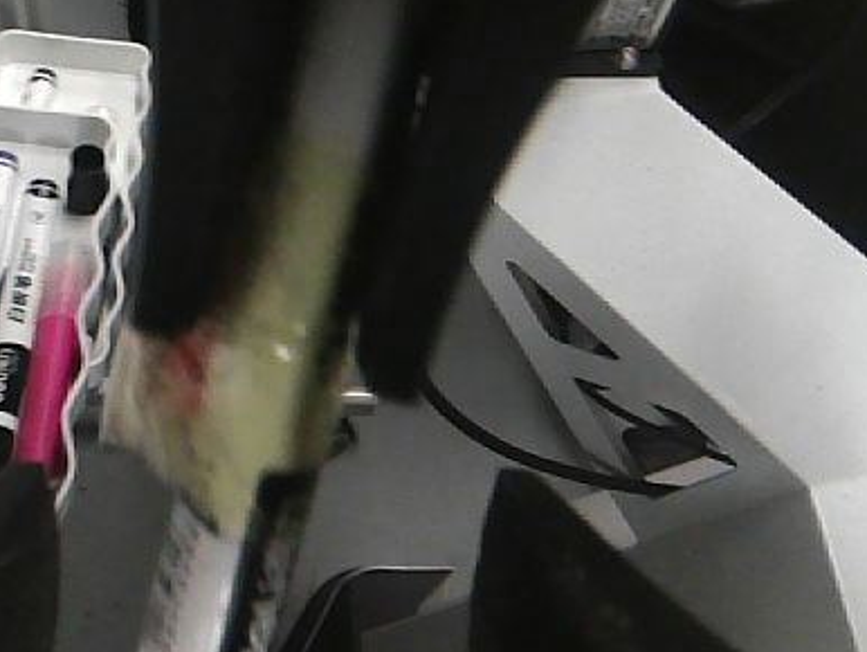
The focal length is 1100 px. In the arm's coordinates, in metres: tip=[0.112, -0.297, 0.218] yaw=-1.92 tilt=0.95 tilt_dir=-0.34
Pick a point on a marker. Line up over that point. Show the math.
Marker: at (214, 614)
Going straight down, the gripper lands at: (265, 568)
Gap right in the picture ≈ -0.006 m
Gap up in the picture ≈ -0.003 m
Picture right, in the arm's axes = (cos(yaw), sin(yaw)) = (cos(-1.92), sin(-1.92)) = (-0.342, -0.940)
Picture up, in the arm's axes = (-sin(yaw), cos(yaw)) = (0.940, -0.342)
Move = gap right · picture right + gap up · picture up = -0.006 · (-0.342, -0.940) + (-0.003) · (0.940, -0.342) = (-0.001, 0.007) m
New position = tip + move = (0.112, -0.297) + (-0.001, 0.007) = (0.111, -0.290) m
Length of the move = √((-0.001)² + 0.007²) = 0.007 m
Already lined up (within 0.02 m)? 0.007 < 0.02, so yes
